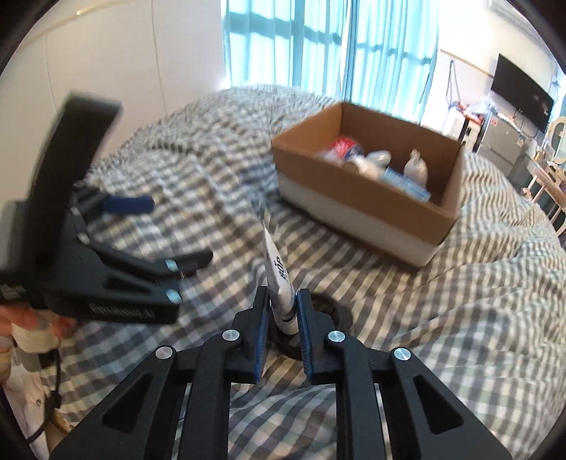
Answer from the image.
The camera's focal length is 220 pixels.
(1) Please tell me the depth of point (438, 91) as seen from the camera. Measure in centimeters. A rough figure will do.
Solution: Point (438, 91) sits about 130 cm away.
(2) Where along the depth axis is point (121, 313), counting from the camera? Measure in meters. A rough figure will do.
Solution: It's roughly 0.08 m from the lens.
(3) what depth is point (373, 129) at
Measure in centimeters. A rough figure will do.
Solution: Looks like 31 cm.
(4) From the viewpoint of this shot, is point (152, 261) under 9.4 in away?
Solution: yes
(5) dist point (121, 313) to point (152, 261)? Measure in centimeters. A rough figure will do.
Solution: It comes to 4 cm.
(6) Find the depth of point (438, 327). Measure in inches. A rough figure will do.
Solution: It's about 6 in away.
